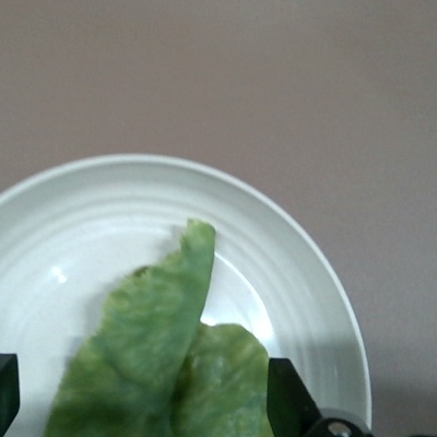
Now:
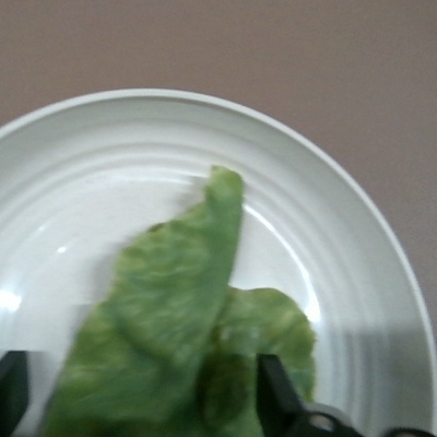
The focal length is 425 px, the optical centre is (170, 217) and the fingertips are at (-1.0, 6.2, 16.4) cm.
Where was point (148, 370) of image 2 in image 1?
[130, 393]
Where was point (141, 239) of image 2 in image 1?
[126, 283]
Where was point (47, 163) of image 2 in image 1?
[46, 215]
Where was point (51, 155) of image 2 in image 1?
[50, 209]
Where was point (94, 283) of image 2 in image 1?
[86, 318]
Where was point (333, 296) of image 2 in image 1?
[289, 328]
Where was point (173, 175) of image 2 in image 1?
[154, 224]
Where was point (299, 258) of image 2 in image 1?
[261, 296]
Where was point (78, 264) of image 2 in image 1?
[72, 302]
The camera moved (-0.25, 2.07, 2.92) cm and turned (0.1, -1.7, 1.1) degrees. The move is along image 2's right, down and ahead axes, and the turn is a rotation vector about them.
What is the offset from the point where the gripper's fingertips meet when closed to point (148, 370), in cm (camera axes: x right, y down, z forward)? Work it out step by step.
Match in image 1: (130, 393)
Lens distortion: small
Corrected for the turn = (130, 393) rotated by (-0.1, 1.7, -1.1) degrees = (146, 394)
Parallax in y = 394 - 370 = 24 px
Pixels from centre = 394 - 217 = 177 px
Depth = (focal length * move down - pixels from centre * move ahead) / parallax = (425 * 2.07 - 177 * 2.92) / 24 = (879.75 - 516.84) / 24 = 362.91 / 24 = 15.1 cm
Right of the camera = (x - centre x) * depth / focal length = (148 - 170) * 15.1 / 425 = -0.8 cm
Down from the camera = (y - centre y) * depth / focal length = (370 - 217) * 15.1 / 425 = 5.4 cm
From the fingertips = (right, down, depth) - fingertips = (-0.8, 5.4, 15.1) - (-1.0, 6.2, 16.4) = (0.2, -0.8, -1.3) cm
Between the fingers? yes
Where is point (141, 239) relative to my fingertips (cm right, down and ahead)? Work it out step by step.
Match in image 1: (126, 283)
Lens distortion: small
Corrected for the turn = (126, 283) rotated by (-0.1, 1.7, -1.1) degrees = (140, 284)
Parallax in y = 284 - 239 = 45 px
Pixels from centre = 284 - 217 = 67 px
Depth = (focal length * move down - pixels from centre * move ahead) / parallax = (425 * 2.07 - 67 * 2.92) / 45 = (879.75 - 195.64) / 45 = 684.11 / 45 = 15.2 cm
Right of the camera = (x - centre x) * depth / focal length = (141 - 170) * 15.2 / 425 = -1.0 cm
Down from the camera = (y - centre y) * depth / focal length = (239 - 217) * 15.2 / 425 = 0.8 cm
From the fingertips = (right, down, depth) - fingertips = (-1.0, 0.8, 15.2) - (-1.0, 6.2, 16.4) = (0.0, -5.4, -1.2) cm
Between the fingers? no
